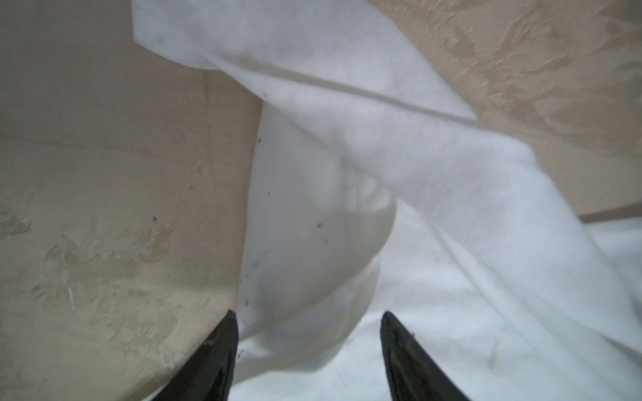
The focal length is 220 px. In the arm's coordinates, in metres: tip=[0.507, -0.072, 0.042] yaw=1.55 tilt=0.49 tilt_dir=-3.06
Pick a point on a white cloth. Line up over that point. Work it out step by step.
White cloth: pixel (493, 274)
Where the gripper would land: (308, 303)
Gap right in the image ≈ 0.088 m
Gap up in the image ≈ 0.015 m
Image right, in the arm's axes = (cos(yaw), sin(yaw)) = (cos(1.55), sin(1.55)) = (0.021, 1.000)
Image up, in the arm's axes = (-sin(yaw), cos(yaw)) = (-1.000, 0.021)
Move = gap right × image right + gap up × image up = 0.088 × (0.021, 1.000) + 0.015 × (-1.000, 0.021) = (-0.013, 0.088) m
Target = tip + move = (0.507, -0.072) + (-0.013, 0.088) = (0.494, 0.016) m
Distance to move = √((-0.013)² + 0.088²) = 0.089 m
Lined up before the move (within 0.02 m)? 0.089 ≥ 0.02, so no
